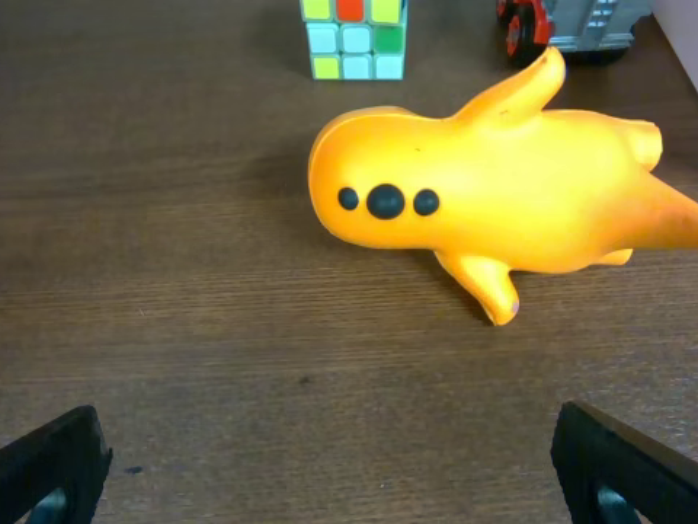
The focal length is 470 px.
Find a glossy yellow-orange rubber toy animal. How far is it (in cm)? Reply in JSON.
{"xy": [506, 189], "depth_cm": 17.3}
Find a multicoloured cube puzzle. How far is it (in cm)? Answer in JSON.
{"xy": [355, 35], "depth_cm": 27.3}
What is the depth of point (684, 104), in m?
0.264
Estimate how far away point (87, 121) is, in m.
0.292
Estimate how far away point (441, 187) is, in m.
0.173
